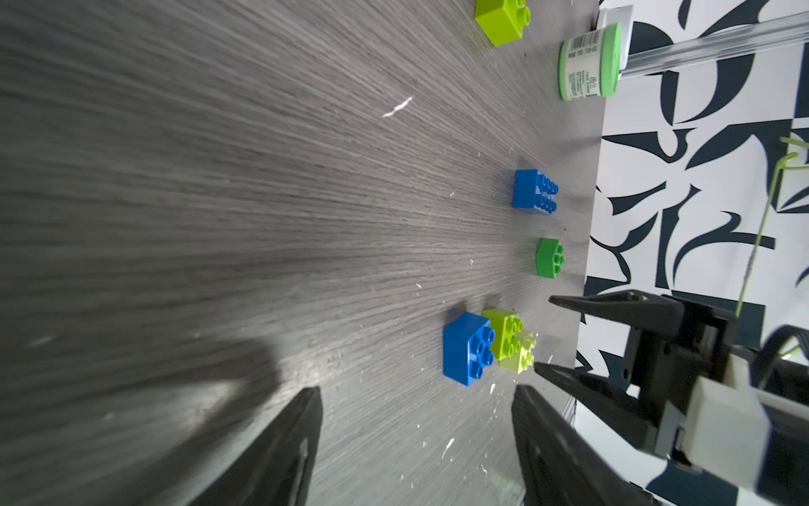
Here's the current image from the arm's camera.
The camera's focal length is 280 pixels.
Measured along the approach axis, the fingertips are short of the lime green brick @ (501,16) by 14.6cm.
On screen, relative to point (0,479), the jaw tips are higher.
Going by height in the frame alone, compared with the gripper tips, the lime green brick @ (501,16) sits higher.
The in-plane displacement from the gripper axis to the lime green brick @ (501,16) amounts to 5.4cm to the right and 12.5cm up.
